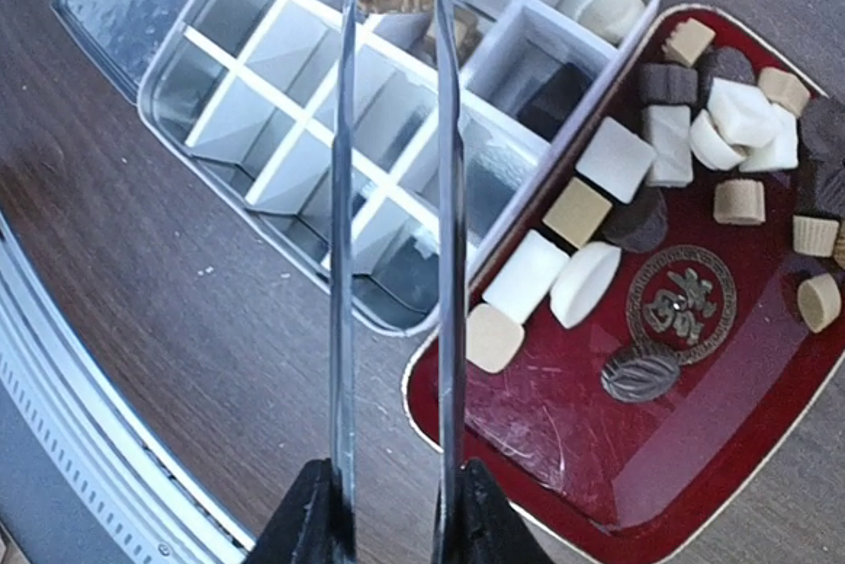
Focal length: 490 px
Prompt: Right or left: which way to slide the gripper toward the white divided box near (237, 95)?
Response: The answer is left.

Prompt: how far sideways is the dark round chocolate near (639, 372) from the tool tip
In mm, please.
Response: 107mm right, more or less.

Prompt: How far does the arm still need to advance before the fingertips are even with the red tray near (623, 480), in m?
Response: Looks like 0.067m.

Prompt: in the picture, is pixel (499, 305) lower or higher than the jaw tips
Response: In the picture, pixel (499, 305) appears higher than the jaw tips.

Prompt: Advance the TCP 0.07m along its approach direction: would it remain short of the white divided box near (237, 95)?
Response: Yep

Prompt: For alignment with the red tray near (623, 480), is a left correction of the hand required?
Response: Nope

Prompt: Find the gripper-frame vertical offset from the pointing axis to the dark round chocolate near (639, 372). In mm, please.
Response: The gripper should go 50mm down.

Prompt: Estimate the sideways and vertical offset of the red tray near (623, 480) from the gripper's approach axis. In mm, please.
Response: It's 113mm right and 110mm down in the gripper's frame.

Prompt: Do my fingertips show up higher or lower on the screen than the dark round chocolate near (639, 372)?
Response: In the image, the fingertips appear lower than the dark round chocolate near (639, 372).

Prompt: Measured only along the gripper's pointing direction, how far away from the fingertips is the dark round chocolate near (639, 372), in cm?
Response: 8.2cm in the pointing direction.

